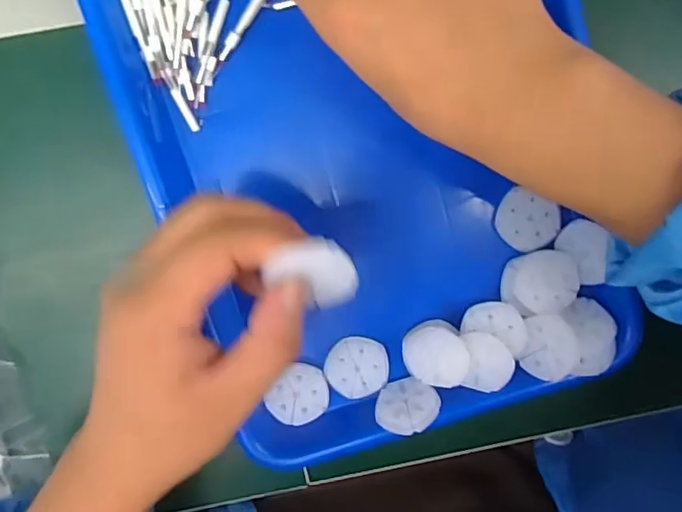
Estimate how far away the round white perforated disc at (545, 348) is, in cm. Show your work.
Opposite edges: (549, 314), (549, 382)
Actual size: about 4.0 cm
Apparent size = 382 - 314 = 68 px
Focal length: about 550 px
Distance = focal length * actual size / apparent size = 550 * 4.0 / 68 = 32.4 cm
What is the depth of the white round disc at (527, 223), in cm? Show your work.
Opposite edges: (497, 207), (556, 236)
Actual size: about 3.9 cm
Apparent size = sqrt((556 - 497)^2 + (236 - 207)^2) = 66 px
Distance = focal length * actual size / apparent size = 550 * 3.9 / 66 = 32.5 cm
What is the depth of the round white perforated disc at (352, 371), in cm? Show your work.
Opposite edges: (323, 367), (389, 367)
Actual size: about 4.0 cm
Apparent size = 389 - 323 = 66 px
Distance = focal length * actual size / apparent size = 550 * 4.0 / 66 = 33.3 cm
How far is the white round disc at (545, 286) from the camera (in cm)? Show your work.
Opposite edges: (500, 283), (580, 283)
Actual size: about 4.8 cm
Apparent size = 580 - 500 = 80 px
Distance = focal length * actual size / apparent size = 550 * 4.8 / 80 = 33.0 cm
